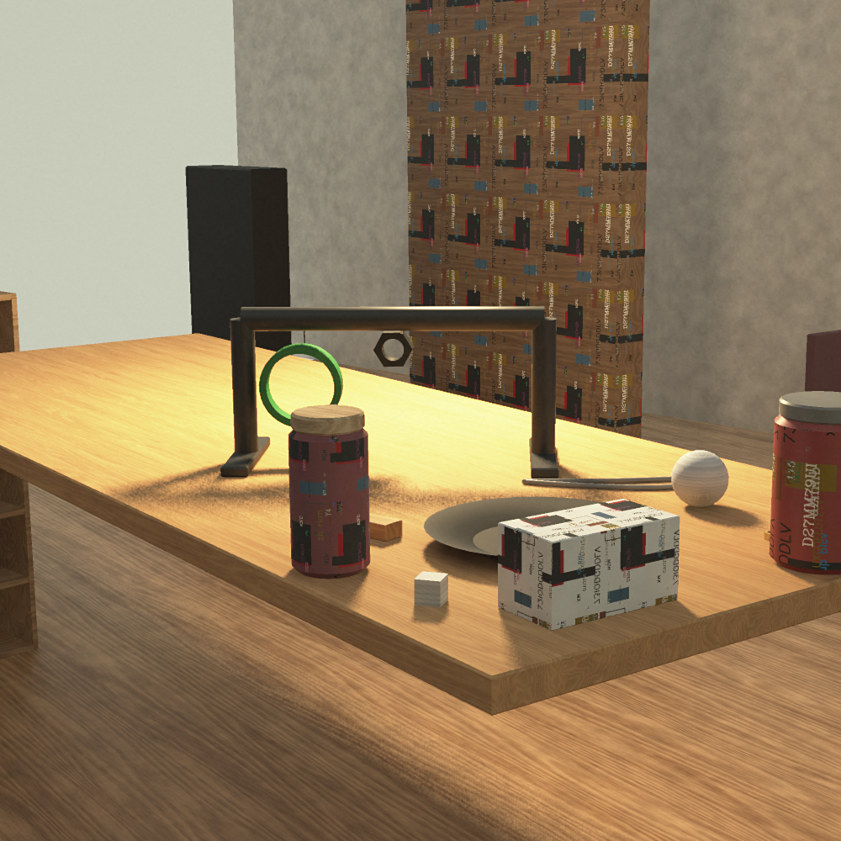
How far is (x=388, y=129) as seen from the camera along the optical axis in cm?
601.1

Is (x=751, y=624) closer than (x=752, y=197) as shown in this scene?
Yes

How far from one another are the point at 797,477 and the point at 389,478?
50.9cm

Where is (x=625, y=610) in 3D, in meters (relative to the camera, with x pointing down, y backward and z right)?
(0.150, -1.201, 0.162)

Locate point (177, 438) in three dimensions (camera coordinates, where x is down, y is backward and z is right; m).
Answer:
(0.022, -1.863, -0.298)

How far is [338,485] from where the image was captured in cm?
127.6

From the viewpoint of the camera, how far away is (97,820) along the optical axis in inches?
90.15

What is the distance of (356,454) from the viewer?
128.0cm

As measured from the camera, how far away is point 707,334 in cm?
509.4

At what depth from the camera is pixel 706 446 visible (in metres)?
4.792

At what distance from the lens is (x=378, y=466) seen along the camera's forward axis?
170.8 centimetres

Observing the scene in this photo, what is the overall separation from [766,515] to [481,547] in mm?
305

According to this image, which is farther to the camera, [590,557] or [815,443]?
[815,443]

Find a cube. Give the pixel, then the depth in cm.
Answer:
[431,589], 121.9 cm

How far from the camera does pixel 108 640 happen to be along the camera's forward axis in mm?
3072

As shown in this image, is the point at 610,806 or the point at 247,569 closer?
the point at 247,569

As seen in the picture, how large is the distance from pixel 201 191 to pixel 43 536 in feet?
3.210

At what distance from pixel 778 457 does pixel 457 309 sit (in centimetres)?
49.0

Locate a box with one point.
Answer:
(587, 563)
